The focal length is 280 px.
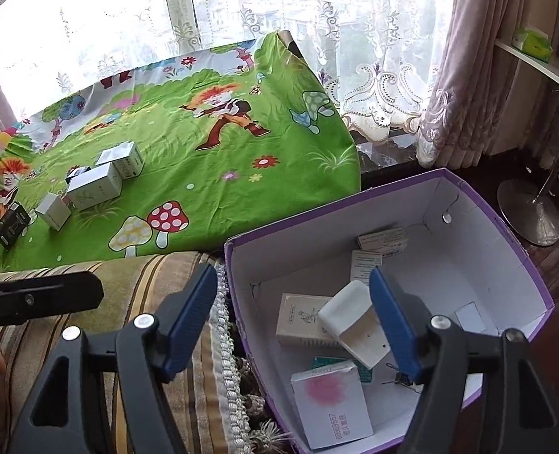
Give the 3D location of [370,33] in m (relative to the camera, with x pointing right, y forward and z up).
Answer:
(0.303, 0.714, 0.643)

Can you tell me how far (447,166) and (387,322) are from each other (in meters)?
1.199

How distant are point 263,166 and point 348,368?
0.266 m

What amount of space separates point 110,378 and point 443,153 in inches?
47.99

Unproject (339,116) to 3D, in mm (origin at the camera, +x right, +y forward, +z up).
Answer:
(88, 379, 163)

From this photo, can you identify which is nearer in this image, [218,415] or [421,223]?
[218,415]

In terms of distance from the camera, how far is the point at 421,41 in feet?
2.344

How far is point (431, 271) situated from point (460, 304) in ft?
0.222

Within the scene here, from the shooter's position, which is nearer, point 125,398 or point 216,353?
point 125,398

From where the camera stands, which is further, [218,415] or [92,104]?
[92,104]

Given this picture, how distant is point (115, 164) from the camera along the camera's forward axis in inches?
14.05

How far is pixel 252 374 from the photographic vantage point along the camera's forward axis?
0.195m

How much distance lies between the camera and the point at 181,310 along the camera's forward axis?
0.089 metres

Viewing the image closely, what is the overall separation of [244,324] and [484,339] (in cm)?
20.3

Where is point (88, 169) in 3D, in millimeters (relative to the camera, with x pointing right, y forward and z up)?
(-336, 387, 89)

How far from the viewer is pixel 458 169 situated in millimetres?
1060

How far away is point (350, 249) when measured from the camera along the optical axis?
14.84 inches

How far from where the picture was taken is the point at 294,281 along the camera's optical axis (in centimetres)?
36.1

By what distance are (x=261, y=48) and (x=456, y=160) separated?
0.936m

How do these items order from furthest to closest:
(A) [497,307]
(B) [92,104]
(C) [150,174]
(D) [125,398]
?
(B) [92,104] → (C) [150,174] → (A) [497,307] → (D) [125,398]

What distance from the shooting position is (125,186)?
372mm

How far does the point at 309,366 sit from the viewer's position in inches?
11.20

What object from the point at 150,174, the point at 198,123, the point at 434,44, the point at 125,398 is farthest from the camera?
the point at 434,44
